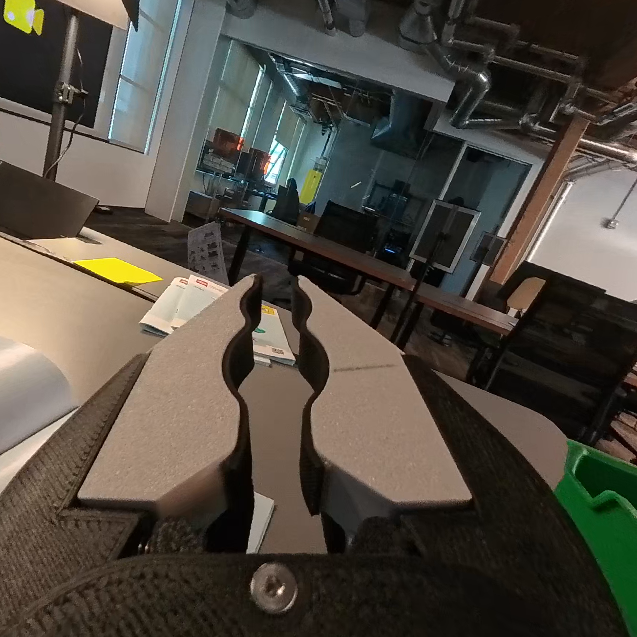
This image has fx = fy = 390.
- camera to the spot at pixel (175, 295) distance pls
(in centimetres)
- Approximately 43.6 centimetres.
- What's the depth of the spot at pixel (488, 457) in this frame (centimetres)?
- Approximately 7.5 centimetres.
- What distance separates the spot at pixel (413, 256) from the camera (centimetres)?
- Approximately 207.6 centimetres.
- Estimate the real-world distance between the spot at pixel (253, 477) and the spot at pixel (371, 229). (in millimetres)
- Approximately 3134 millimetres.
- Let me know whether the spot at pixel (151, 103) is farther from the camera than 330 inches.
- No.
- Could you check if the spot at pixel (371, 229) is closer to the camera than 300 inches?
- Yes.
